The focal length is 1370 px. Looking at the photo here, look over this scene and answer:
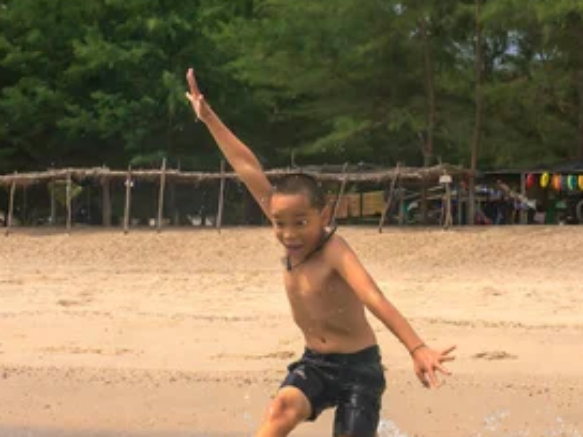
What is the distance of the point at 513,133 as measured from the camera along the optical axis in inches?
1385

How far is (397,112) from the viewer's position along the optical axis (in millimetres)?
35288

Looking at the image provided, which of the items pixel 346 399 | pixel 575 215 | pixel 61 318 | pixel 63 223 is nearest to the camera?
pixel 346 399

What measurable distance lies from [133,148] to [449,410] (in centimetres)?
2827

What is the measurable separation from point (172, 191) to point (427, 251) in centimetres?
1238

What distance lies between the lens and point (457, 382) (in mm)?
10242

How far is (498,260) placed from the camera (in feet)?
81.1

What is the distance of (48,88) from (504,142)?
12.3 metres

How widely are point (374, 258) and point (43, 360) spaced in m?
14.7

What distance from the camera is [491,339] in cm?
1260

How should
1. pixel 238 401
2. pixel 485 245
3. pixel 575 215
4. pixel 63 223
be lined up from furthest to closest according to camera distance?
1. pixel 63 223
2. pixel 575 215
3. pixel 485 245
4. pixel 238 401

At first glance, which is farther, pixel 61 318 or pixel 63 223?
pixel 63 223

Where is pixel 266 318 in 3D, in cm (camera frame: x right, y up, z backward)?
(-26, -106, -1451)

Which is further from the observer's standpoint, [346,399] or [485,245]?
[485,245]

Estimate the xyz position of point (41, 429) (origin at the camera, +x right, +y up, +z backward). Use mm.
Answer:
(-1692, -1430, -9252)

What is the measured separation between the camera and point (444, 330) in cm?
1334

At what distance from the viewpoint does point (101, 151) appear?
129 feet

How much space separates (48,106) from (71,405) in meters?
28.3

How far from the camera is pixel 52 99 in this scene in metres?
37.1

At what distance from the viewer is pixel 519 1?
104ft

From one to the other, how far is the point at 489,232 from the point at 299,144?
42.3 ft

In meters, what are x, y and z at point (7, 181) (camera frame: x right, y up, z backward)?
(-7.08, 0.93, -34.40)
